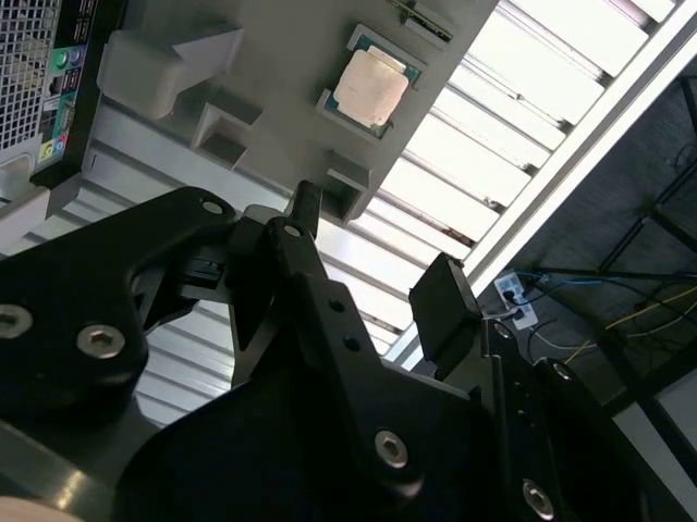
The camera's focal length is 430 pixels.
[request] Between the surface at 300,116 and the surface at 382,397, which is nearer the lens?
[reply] surface at 382,397
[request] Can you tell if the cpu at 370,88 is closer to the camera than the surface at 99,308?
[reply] no
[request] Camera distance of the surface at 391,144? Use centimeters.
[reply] 33.3
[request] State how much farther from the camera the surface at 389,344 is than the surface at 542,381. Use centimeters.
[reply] 34.4
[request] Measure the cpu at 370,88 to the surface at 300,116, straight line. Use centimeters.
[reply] 6.0
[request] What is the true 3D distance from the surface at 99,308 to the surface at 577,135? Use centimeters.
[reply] 35.7
